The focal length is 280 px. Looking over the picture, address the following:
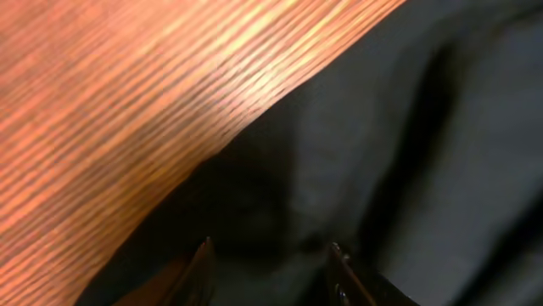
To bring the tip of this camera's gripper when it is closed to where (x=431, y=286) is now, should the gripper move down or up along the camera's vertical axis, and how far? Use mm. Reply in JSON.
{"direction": "down", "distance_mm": 31}

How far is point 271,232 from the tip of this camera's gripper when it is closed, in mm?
28

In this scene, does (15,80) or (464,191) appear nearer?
(15,80)

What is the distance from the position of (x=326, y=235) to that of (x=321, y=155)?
1.45 inches

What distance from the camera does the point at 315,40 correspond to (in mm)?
121

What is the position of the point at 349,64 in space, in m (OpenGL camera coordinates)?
(0.035, 0.040, -0.124)

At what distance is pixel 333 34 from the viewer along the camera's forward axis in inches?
4.81

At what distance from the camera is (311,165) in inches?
4.88

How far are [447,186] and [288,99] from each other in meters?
0.09

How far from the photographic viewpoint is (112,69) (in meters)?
0.11

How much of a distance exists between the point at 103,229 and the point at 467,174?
16.8 centimetres

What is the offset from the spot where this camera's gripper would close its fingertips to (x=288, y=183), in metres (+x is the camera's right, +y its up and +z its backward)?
(0.008, 0.021, -0.028)

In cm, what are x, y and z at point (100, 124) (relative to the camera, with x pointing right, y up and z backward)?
(-7.1, 1.2, -11.4)

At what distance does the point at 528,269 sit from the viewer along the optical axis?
0.452 feet

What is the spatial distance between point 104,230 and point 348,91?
4.79 inches

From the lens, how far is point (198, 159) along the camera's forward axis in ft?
0.39

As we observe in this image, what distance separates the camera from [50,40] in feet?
0.36

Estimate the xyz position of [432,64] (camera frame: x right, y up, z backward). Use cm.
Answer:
(7.5, 4.2, -12.8)

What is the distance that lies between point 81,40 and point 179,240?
0.303 feet

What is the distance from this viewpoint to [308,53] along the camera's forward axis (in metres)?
0.12

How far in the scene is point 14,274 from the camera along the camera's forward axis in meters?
0.11

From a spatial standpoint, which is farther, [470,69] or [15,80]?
[470,69]

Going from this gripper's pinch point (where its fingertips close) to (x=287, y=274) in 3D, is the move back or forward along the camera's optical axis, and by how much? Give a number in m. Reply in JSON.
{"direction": "forward", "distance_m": 0.030}
